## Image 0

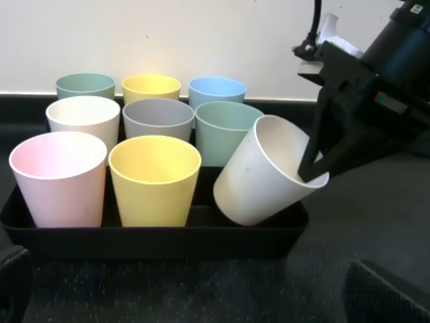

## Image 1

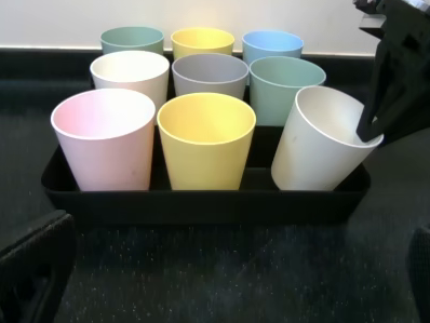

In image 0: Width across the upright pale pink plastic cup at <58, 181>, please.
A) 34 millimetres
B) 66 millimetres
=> B) 66 millimetres
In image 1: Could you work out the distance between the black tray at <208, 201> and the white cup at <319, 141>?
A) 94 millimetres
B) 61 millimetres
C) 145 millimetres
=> A) 94 millimetres
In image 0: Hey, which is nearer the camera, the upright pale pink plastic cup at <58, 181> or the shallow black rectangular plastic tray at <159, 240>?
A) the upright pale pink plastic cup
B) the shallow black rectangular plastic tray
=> A) the upright pale pink plastic cup
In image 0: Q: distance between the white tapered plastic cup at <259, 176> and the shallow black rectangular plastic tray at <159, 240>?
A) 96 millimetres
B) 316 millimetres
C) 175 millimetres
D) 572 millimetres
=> A) 96 millimetres
